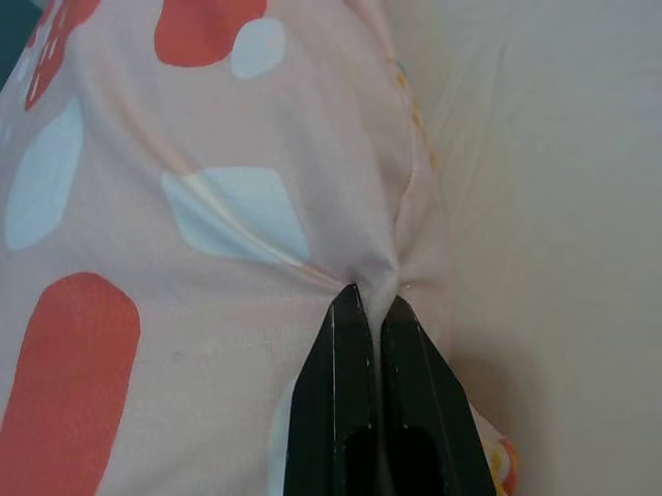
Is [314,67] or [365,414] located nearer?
[365,414]

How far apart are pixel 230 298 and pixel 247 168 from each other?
0.037 metres

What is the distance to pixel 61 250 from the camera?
12.7 centimetres

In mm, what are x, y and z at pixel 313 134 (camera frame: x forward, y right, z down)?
(112, -6, -28)

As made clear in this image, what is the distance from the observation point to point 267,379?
9.9 centimetres

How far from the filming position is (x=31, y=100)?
0.567ft

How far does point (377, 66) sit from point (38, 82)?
150 millimetres

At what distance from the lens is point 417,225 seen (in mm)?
113

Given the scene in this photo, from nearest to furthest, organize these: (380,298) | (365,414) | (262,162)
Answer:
(365,414) → (380,298) → (262,162)

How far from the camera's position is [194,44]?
0.449 ft

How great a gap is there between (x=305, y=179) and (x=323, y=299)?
1.27 inches

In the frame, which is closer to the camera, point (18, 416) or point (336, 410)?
point (336, 410)

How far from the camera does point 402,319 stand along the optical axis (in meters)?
0.086

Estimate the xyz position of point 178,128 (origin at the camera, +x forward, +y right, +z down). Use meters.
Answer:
(0.127, -0.049, -0.034)

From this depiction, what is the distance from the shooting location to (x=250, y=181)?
0.380ft

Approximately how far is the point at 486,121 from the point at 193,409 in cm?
16.1

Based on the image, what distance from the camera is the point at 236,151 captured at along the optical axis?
119 millimetres

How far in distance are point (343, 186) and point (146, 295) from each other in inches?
2.50

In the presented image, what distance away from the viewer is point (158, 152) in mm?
125

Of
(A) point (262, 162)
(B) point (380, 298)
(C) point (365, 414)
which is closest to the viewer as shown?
(C) point (365, 414)

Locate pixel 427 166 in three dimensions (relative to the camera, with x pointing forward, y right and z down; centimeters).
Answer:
(12.6, 2.8, -2.2)

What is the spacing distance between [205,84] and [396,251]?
0.272 feet
